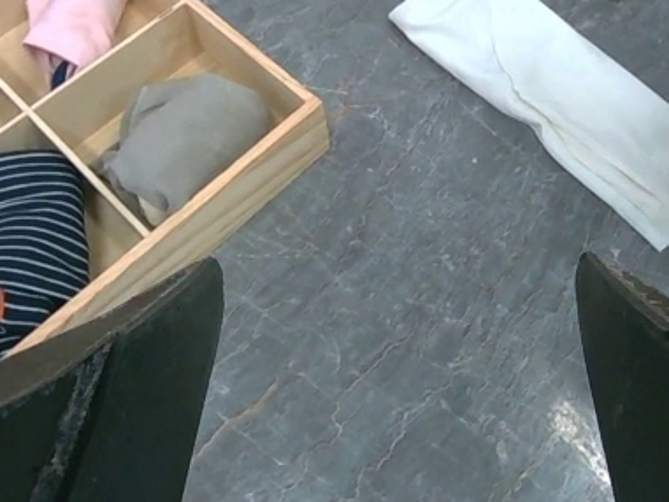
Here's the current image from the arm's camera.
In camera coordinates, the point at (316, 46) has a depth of 446 millimeters.
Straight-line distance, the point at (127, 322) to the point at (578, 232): 321 millimeters.
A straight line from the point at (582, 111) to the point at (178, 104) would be 235 millimeters long.
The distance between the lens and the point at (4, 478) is 75 millimeters.
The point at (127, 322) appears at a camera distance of 109 millimeters.
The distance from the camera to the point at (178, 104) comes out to 370 millimeters.
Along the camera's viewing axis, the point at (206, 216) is 366 millimeters out.
